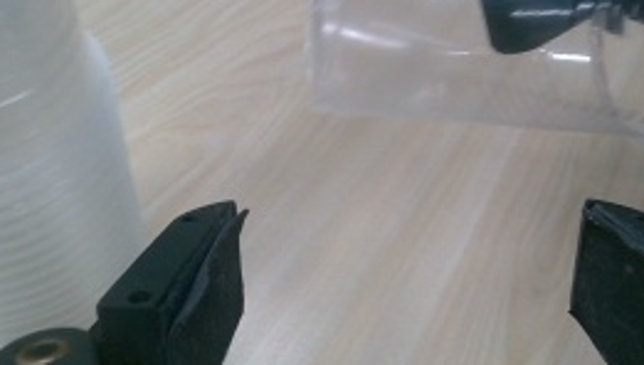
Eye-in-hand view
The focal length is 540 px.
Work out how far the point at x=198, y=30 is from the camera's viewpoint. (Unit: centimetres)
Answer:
31.6 cm
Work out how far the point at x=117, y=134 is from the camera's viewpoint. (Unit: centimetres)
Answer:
15.5 cm
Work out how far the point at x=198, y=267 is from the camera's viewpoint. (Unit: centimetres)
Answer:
8.3 cm
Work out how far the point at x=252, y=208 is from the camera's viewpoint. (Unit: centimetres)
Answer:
23.6 cm
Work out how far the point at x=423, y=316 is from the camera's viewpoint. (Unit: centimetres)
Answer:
21.1 cm
